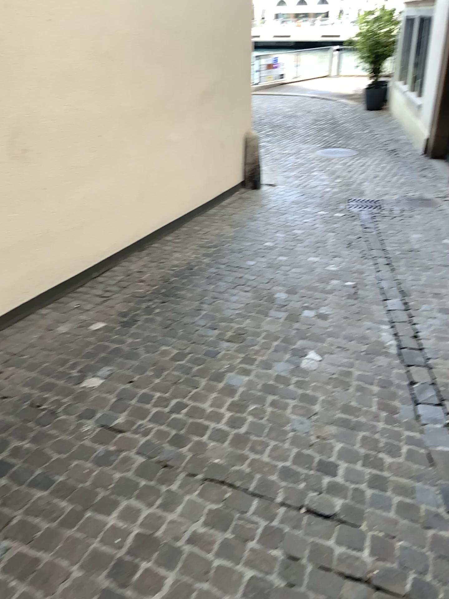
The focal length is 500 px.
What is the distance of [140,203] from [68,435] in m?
2.53

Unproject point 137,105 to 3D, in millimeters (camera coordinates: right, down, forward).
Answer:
(-687, -1506, 3996)

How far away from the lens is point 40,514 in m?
1.80

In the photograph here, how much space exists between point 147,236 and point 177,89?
4.53 ft

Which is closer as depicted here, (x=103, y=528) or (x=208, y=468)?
(x=103, y=528)

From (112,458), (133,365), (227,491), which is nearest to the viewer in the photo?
(227,491)

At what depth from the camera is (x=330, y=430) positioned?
226 cm

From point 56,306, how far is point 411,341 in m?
2.28

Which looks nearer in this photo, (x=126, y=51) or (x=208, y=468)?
(x=208, y=468)

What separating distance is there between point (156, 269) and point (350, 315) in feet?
5.08

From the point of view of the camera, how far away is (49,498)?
6.14 ft

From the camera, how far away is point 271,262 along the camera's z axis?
416 cm

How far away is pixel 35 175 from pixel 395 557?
275 centimetres

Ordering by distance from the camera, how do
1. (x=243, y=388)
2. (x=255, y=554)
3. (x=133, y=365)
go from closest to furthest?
(x=255, y=554)
(x=243, y=388)
(x=133, y=365)

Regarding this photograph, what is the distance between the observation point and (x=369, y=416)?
92.9 inches

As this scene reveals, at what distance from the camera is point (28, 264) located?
314 centimetres

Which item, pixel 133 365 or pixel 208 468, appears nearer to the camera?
pixel 208 468

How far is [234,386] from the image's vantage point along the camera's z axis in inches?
101

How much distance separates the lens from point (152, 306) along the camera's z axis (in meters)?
3.35

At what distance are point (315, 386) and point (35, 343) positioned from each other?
160 centimetres

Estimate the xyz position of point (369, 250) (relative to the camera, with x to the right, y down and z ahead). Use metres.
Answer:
(1.33, -0.39, 4.53)

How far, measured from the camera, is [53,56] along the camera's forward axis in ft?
9.96

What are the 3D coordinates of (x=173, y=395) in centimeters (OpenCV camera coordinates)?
(-25, 51, 246)
